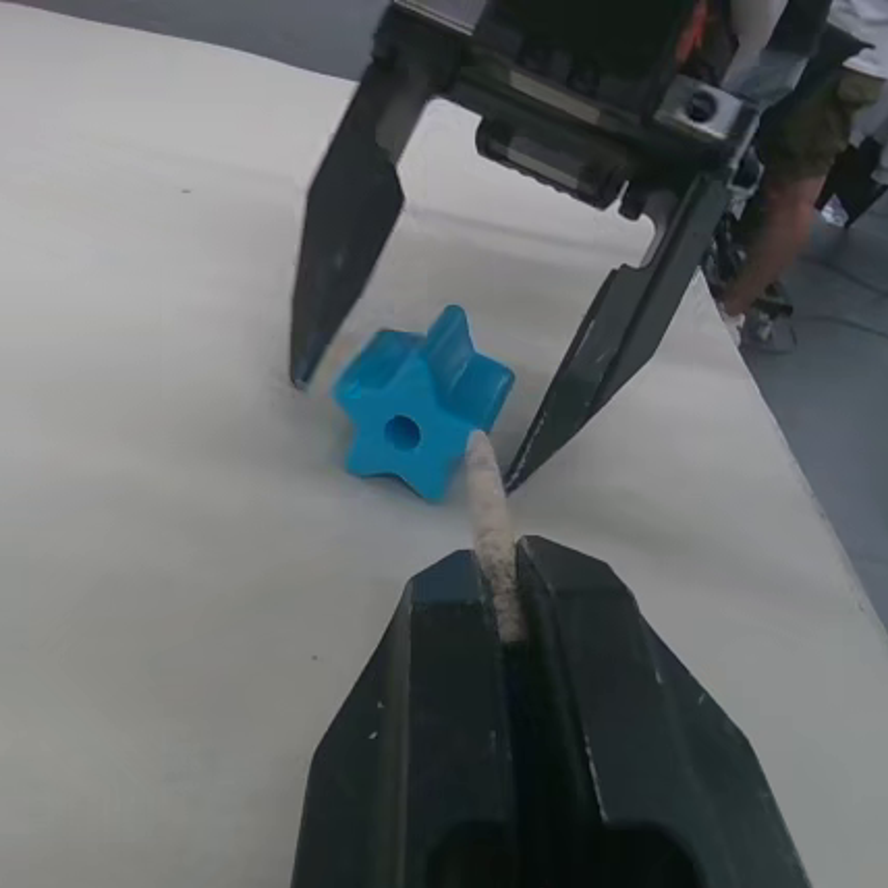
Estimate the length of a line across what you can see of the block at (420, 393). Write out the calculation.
Real size ≈ 3.8 cm
Endpoints: (363, 475), (468, 326)
Size in the image = √((468 − 363)² + (475 − 326)²) = 182 px
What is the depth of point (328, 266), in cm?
16.4
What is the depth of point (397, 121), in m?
0.163
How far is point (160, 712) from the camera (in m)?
0.115
